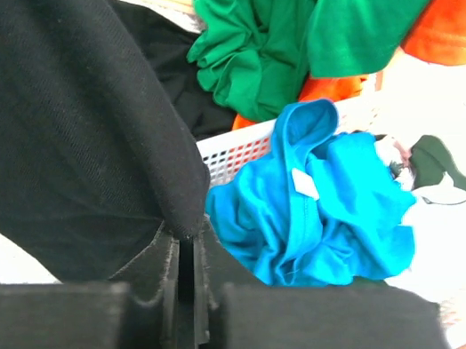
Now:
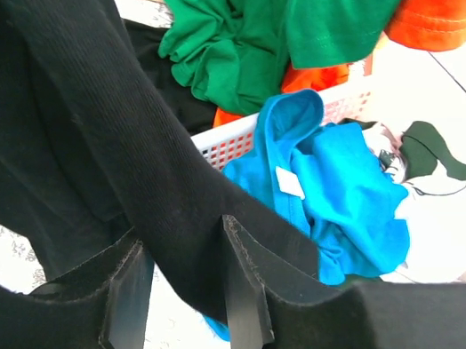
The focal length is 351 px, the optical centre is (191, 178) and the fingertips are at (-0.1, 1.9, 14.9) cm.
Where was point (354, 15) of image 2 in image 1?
[373, 30]
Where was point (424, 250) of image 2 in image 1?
[429, 257]
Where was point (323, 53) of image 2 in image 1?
[341, 64]
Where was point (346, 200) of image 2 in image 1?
[357, 203]
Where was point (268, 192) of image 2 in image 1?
[283, 192]
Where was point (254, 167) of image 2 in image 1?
[271, 168]
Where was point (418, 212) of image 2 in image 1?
[425, 220]
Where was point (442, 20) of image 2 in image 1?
[455, 37]
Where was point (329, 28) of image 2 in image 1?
[348, 41]
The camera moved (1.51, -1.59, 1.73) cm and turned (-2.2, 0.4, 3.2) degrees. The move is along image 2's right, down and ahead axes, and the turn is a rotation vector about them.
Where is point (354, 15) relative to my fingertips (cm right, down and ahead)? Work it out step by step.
Same point in image 1: (373, 30)
Lens distortion: small
With the camera's turn undone = (373, 30) rotated by (2.2, -0.4, -3.2) degrees = (364, 4)
Shift in y = 4 - 15 = -11 px
Pixels from centre = 4 - 178 = -174 px
Depth = (focal length × move down - pixels from centre × move ahead) / shift = (351 × (-1.59) - (-174) × 1.73) / (-11) = (-558.09 - (-301.02)) / (-11) = -257.07 / (-11) = 23.4 cm
Right of the camera ≈ 11.0 cm
Down from the camera ≈ -11.1 cm
Offset = (right, down, depth) - fingertips = (11.0, -11.1, 23.4) - (-0.1, 1.9, 14.9) = (11.1, -13.0, 8.5) cm
Is that point where the fingertips would close? no
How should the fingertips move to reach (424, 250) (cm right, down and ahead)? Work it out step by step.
Same point in image 1: (429, 257)
Lens distortion: small
With the camera's turn undone = (429, 257) rotated by (2.2, -0.4, -3.2) degrees = (427, 229)
Shift in y = 229 - 250 = -21 px
Pixels from centre = 229 - 178 = 51 px
Depth = (focal length × move down - pixels from centre × move ahead) / shift = (351 × (-1.59) - 51 × 1.73) / (-21) = (-558.09 - 88.23) / (-21) = -646.32 / (-21) = 30.8 cm
Right of the camera ≈ 20.8 cm
Down from the camera ≈ 6.4 cm
Offset = (right, down, depth) - fingertips = (20.8, 6.4, 30.8) - (-0.1, 1.9, 14.9) = (20.9, 4.5, 15.9) cm
Is that point where the fingertips would close? no
